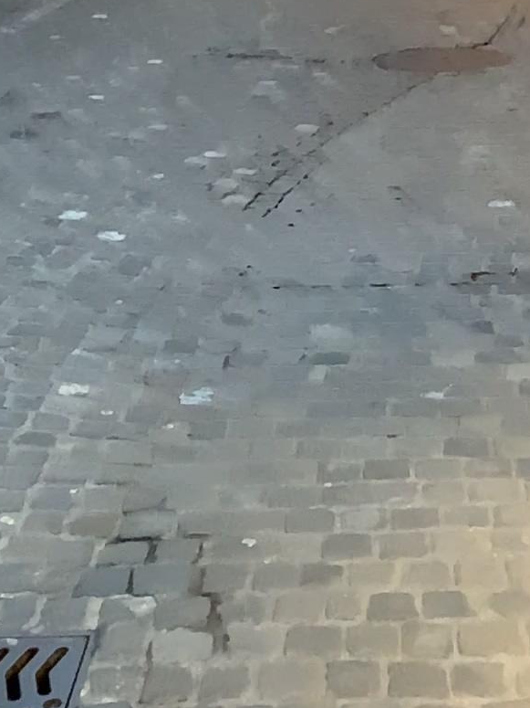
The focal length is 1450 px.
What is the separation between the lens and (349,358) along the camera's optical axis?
3.47 m

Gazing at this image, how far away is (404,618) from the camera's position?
236 centimetres

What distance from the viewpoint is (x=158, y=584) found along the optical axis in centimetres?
253

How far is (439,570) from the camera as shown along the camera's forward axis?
2496 mm

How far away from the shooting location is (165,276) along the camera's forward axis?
13.6 feet

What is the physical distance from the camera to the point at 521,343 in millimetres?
3459

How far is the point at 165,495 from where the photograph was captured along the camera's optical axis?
284 cm

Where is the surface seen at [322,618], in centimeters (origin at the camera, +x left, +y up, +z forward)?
(-9, -43, 238)

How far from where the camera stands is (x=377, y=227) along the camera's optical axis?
4501mm

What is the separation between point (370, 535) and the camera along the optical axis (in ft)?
8.62
